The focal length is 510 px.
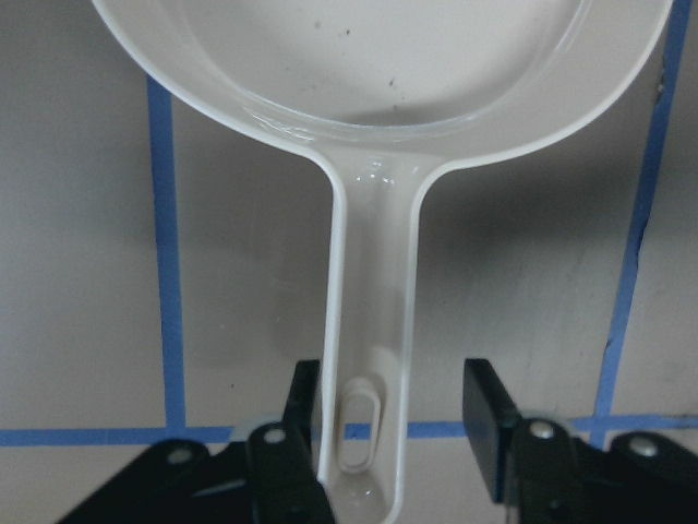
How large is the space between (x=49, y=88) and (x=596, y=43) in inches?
9.20

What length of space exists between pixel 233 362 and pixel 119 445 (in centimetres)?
7.5

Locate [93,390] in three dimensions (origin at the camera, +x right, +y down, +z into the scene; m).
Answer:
(-0.132, 0.064, 0.253)

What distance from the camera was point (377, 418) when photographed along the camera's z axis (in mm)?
178

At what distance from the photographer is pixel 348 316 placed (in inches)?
6.97

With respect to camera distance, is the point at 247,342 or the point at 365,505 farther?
the point at 247,342

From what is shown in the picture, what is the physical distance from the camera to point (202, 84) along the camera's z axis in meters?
0.201

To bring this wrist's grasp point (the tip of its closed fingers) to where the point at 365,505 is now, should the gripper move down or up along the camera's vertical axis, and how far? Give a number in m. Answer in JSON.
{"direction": "down", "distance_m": 0.045}

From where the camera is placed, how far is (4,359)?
24.4 cm

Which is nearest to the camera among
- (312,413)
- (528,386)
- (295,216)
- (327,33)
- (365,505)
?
(312,413)

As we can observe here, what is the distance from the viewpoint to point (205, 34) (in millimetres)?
215

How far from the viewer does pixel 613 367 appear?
11.33 inches

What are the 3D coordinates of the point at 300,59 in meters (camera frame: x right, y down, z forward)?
(-0.025, -0.088, 0.223)

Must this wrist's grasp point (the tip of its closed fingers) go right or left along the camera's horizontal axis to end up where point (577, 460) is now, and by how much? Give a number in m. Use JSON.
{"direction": "right", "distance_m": 0.031}

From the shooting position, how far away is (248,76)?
0.728 ft

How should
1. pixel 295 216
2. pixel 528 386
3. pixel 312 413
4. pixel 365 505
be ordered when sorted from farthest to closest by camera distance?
pixel 528 386 → pixel 295 216 → pixel 365 505 → pixel 312 413

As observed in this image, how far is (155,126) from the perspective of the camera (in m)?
0.225

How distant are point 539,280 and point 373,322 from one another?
128mm

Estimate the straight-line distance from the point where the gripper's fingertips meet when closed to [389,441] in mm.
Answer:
31

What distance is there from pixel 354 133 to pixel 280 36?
2.03 inches

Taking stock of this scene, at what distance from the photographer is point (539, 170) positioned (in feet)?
0.830

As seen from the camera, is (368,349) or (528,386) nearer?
(368,349)

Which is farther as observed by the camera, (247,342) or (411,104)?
(247,342)

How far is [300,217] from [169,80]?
88 mm

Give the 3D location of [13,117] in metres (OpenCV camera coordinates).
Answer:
(-0.147, -0.062, 0.217)

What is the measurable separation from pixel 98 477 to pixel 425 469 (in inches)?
6.93

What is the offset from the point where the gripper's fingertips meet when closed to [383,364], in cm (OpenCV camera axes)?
(-0.3, -0.3, 1.9)
